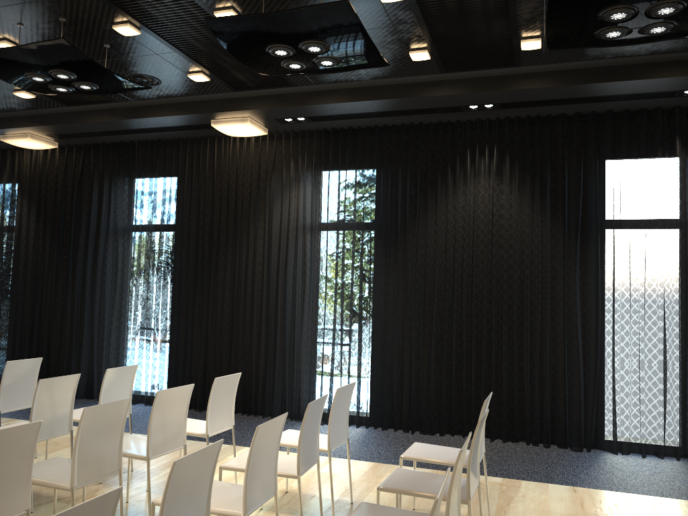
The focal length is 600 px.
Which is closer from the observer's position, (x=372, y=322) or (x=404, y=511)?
(x=404, y=511)

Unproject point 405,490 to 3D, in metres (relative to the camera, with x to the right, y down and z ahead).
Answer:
(0.33, 1.24, 3.17)

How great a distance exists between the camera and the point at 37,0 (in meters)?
4.55

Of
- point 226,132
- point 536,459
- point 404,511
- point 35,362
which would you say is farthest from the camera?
point 226,132

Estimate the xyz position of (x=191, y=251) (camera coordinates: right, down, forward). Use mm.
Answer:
(-1931, -81, 7562)

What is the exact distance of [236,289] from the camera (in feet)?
23.9

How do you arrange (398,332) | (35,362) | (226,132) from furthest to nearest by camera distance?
(226,132) > (398,332) > (35,362)

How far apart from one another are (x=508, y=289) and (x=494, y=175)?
4.01 feet

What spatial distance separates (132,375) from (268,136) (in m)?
3.54

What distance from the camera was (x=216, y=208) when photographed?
7504 mm

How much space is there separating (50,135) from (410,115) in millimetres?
4850

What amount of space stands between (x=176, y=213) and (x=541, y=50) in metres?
4.75

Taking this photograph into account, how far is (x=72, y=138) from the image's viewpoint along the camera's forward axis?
26.6ft

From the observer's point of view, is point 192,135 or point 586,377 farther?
point 192,135

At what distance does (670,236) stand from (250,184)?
466cm

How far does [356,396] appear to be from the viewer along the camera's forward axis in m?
6.83

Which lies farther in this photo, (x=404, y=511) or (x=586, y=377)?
(x=586, y=377)

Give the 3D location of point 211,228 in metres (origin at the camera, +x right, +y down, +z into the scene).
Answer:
(-1.65, -0.37, 7.43)

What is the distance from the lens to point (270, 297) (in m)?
7.14

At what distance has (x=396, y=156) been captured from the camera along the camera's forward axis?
6867mm

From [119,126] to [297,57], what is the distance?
3.88 metres

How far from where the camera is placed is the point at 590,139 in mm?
6151

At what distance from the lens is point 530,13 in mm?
4512
